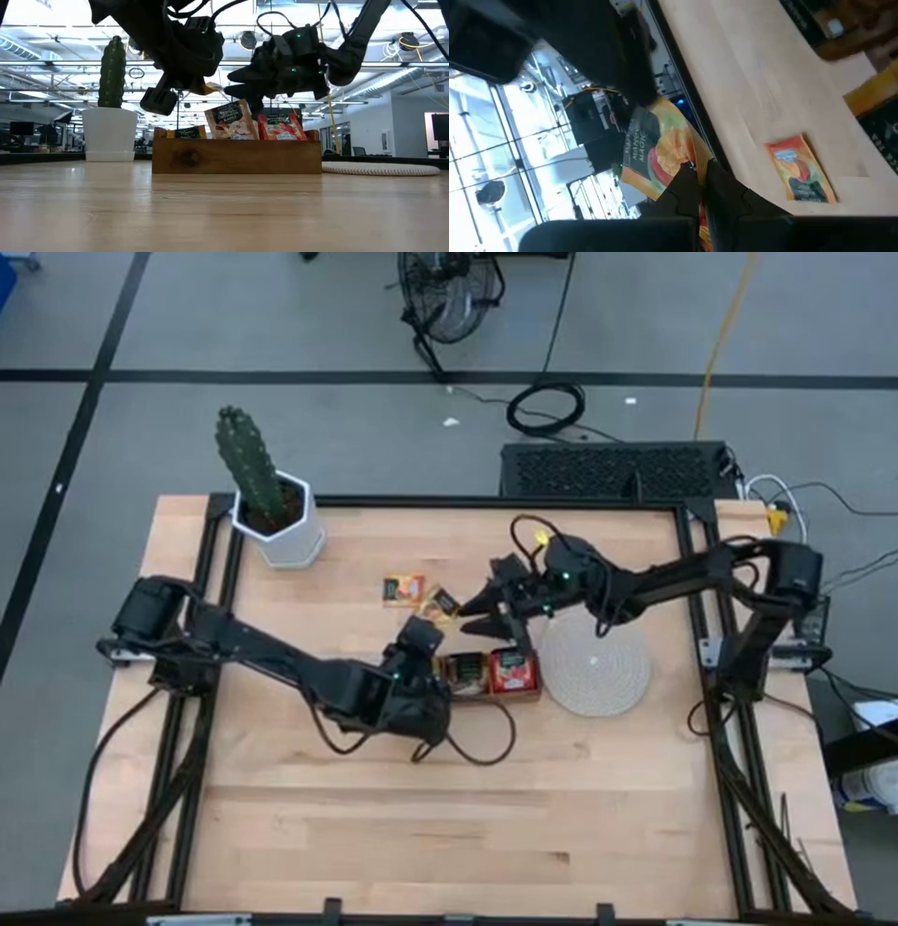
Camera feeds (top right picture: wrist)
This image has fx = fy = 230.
### Could you tell me how far apart the yellow-orange tea sachet seen at <654, 156> and pixel <885, 123> really are? I need it in m.
0.10m

### How far away from the viewer does the yellow-orange tea sachet seen at <654, 156> sit? I need it in m.
0.12m

### Tell me if pixel <703, 51> is farther away than pixel <885, 123>.
yes

